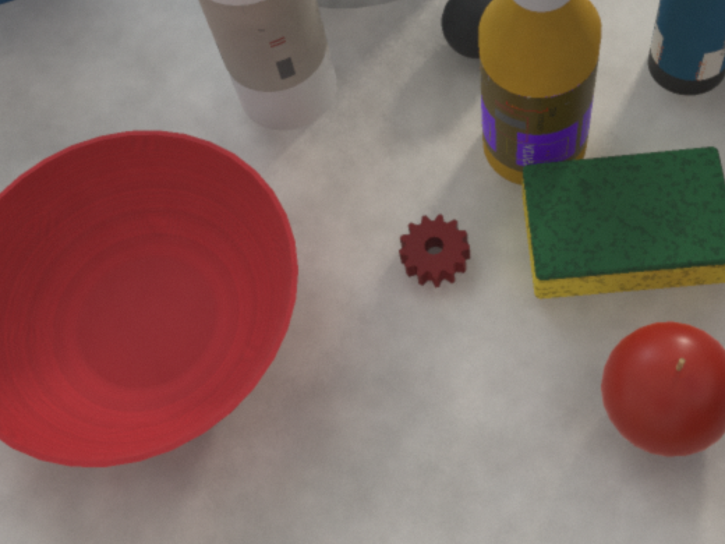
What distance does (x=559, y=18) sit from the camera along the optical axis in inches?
18.39

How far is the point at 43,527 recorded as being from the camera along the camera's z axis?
0.53 metres

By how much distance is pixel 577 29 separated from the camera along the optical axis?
475mm

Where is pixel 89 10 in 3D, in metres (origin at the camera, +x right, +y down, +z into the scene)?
(-0.177, -0.170, 0.671)

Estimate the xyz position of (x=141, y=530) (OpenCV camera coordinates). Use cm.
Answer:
(-11.1, 13.0, 52.4)

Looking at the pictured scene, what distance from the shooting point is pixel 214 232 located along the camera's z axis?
57.6 centimetres

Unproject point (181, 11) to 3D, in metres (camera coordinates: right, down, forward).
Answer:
(-0.116, -0.167, 0.661)

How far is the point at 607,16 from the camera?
61.9 cm

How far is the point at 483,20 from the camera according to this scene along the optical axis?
0.50 metres

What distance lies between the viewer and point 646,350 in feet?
1.55

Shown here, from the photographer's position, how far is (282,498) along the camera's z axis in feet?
1.71

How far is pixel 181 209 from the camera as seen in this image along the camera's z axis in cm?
58.1
